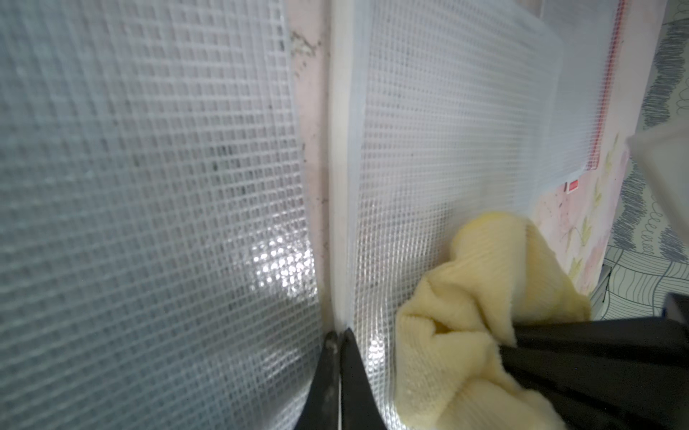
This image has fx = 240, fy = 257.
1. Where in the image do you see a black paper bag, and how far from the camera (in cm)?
not visible
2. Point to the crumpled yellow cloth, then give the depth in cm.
x=485, y=298, 9.9 cm
